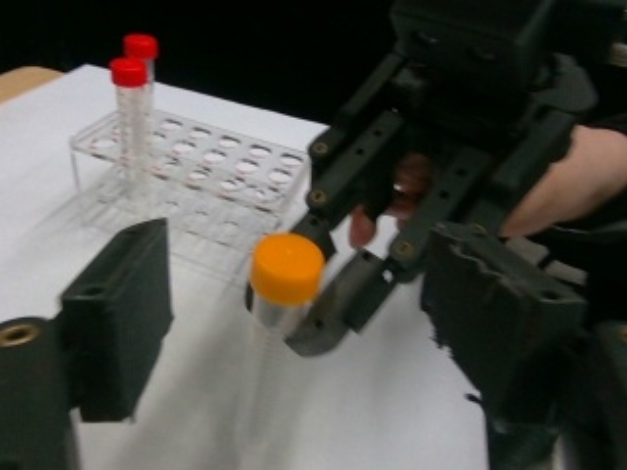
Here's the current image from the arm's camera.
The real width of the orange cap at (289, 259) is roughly 1.9 cm.
